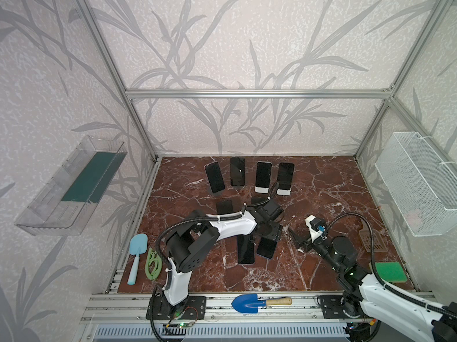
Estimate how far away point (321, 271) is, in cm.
84.8
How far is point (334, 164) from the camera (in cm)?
121.7
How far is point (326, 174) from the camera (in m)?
1.170
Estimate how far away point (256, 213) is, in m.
0.709
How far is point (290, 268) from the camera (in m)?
0.850
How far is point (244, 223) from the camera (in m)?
0.630
